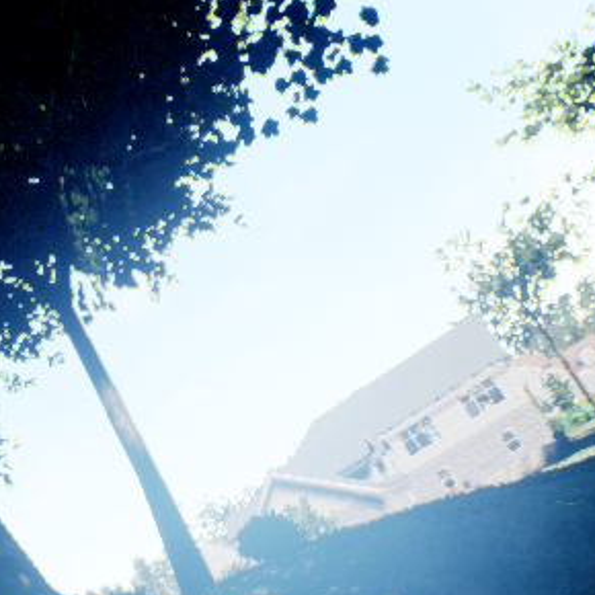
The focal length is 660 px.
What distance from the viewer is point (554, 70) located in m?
31.7

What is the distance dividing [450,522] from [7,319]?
23.3m

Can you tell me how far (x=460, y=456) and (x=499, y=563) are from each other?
1551 inches

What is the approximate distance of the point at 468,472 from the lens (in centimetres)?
4535

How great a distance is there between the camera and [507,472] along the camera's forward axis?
35.3 meters

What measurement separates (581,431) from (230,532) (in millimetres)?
24111

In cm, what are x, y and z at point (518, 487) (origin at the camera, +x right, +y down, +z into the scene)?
(420, 370, 1230)

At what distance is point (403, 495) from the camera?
41928mm

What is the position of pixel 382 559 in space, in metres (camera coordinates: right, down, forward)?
(1.29, 3.98, 9.40)

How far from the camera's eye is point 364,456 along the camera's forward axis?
39.0 metres

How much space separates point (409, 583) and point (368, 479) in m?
31.8

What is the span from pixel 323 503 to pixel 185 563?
23.7 meters

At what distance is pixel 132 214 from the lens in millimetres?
16609

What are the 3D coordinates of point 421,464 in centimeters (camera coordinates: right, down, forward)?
(891, 1234, 4641)

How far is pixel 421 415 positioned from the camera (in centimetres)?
4711

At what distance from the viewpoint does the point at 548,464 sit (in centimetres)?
3355

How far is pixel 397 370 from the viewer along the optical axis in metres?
52.8
